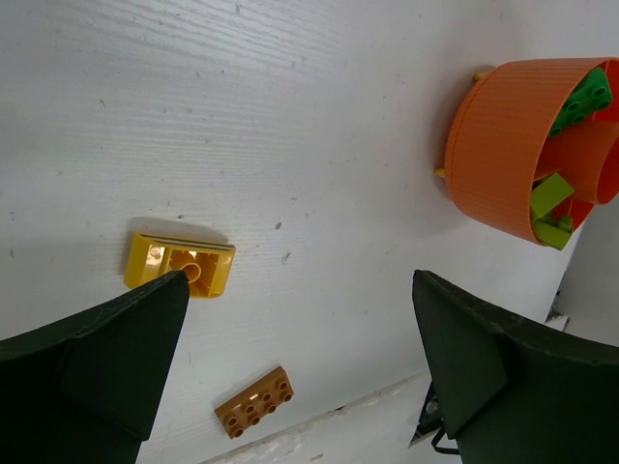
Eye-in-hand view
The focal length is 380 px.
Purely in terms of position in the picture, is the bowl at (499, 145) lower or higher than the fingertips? In the picture, the bowl at (499, 145) appears higher than the fingertips.
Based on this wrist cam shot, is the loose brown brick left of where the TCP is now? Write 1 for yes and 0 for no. 1
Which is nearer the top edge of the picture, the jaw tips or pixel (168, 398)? The jaw tips are closer to the top edge than pixel (168, 398).
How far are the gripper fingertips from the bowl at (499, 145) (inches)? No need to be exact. It's 8 in.
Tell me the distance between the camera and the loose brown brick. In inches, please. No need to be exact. 12 in from the camera.
